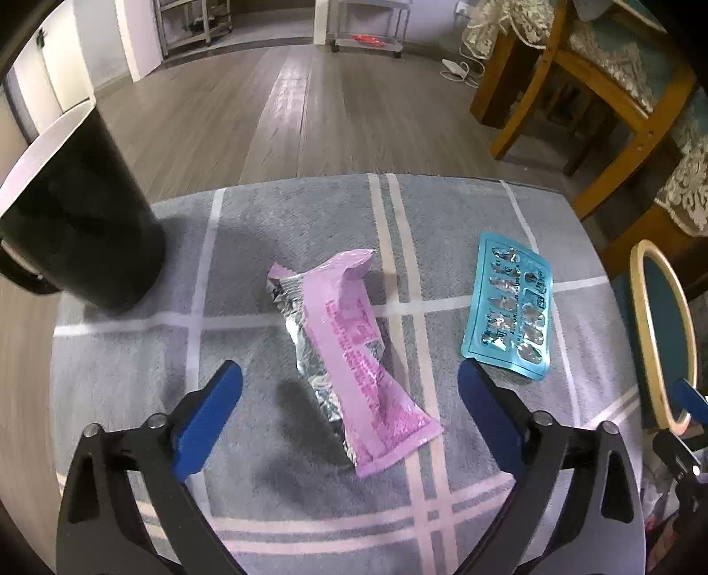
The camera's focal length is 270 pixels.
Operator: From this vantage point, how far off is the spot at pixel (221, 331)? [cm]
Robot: 13.8 centimetres from the camera.
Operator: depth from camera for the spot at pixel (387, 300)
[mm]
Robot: 157 millimetres.
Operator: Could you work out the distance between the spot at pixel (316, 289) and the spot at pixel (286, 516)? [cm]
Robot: The distance is about 12.0 centimetres.
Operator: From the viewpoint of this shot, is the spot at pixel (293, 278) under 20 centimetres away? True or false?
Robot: true
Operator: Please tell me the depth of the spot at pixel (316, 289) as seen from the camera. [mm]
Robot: Depth: 127 millimetres.
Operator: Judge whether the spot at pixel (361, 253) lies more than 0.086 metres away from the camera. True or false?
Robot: true
